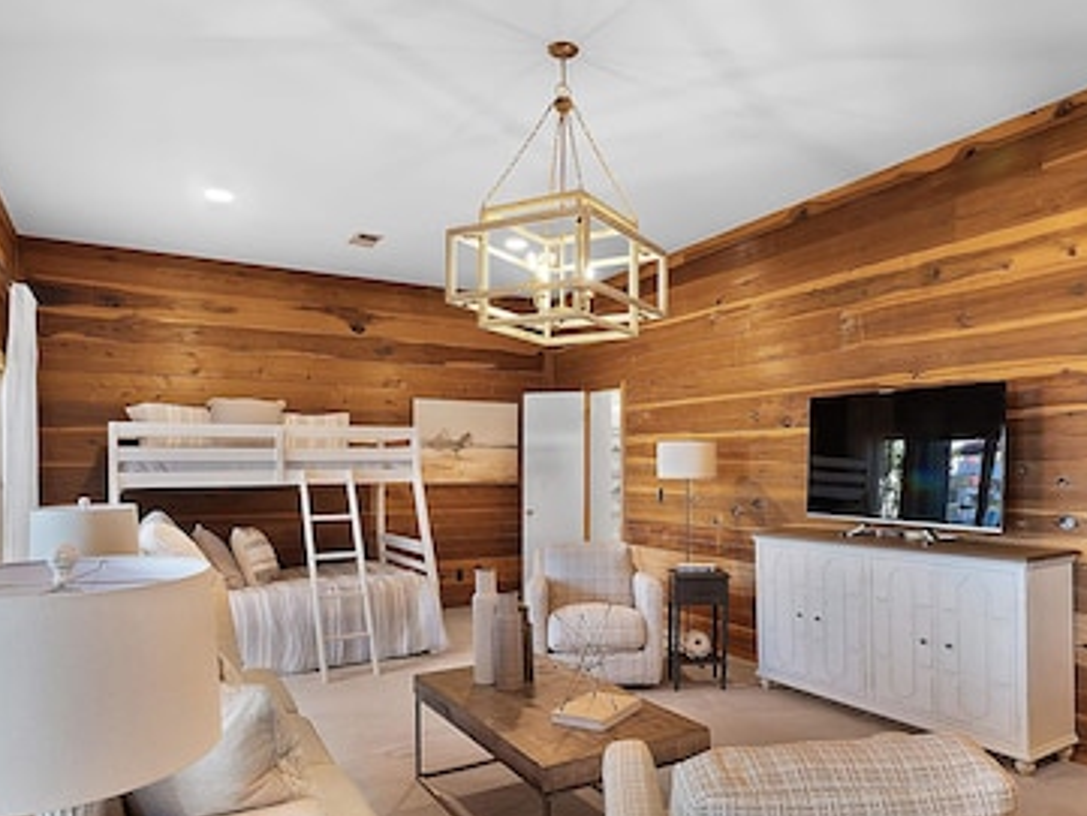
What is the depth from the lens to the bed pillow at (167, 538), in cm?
391.2
